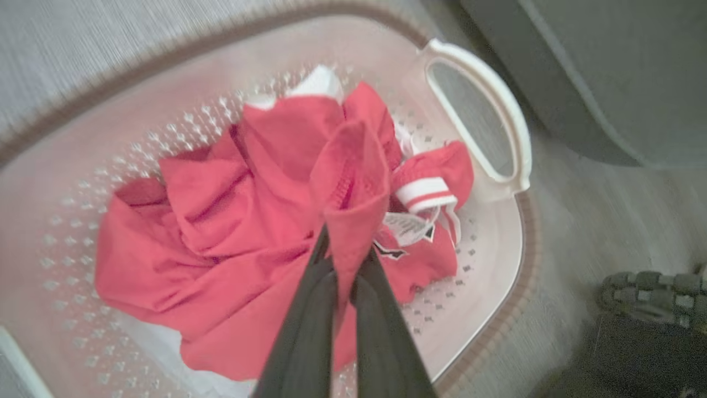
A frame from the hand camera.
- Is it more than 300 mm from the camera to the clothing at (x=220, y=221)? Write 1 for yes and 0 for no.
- 0
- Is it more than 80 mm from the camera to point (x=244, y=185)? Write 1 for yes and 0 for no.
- 1
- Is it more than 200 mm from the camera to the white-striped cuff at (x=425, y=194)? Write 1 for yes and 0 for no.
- 0
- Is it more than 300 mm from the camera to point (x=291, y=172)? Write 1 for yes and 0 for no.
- 0
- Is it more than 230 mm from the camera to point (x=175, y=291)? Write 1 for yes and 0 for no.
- 0
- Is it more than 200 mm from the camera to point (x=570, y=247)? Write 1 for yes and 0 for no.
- 1
